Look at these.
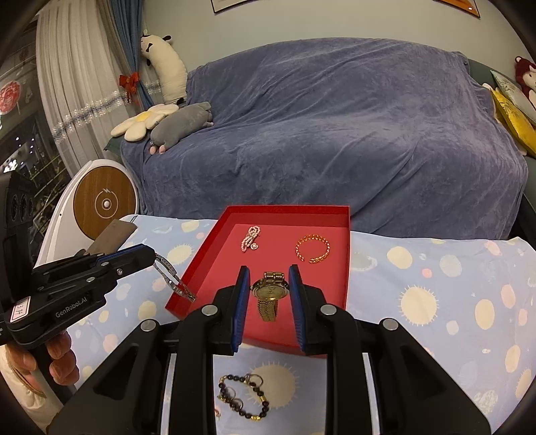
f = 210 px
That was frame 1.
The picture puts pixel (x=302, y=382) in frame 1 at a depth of 18.6 centimetres.
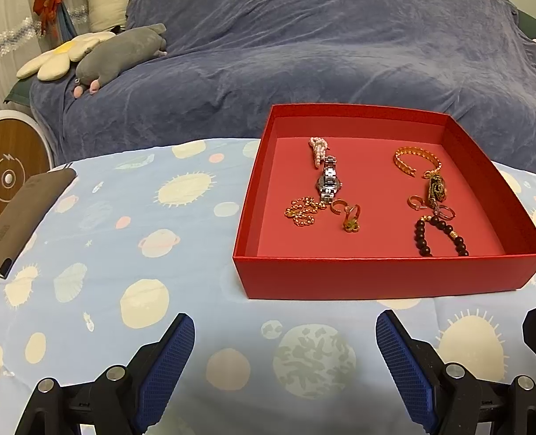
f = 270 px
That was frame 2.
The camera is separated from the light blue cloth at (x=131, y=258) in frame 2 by 22.8 centimetres.
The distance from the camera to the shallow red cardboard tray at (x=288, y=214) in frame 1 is 38.2 centimetres.
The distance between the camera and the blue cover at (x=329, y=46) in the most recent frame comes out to 78.0 centimetres.
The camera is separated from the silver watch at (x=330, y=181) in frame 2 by 26.2 centimetres.
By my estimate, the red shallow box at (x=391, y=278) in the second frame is 15.6 centimetres from the camera.
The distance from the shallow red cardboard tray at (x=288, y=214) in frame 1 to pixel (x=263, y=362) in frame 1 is 25.6 centimetres.
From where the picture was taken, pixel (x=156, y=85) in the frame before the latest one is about 144.6 centimetres away.
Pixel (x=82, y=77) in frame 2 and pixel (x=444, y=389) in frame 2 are 124.2 centimetres apart.
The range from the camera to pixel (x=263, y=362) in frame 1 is 21.7 centimetres.
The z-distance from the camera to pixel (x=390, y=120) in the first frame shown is 72.3 centimetres.
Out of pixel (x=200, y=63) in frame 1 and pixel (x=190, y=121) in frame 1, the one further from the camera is pixel (x=200, y=63) in frame 1.
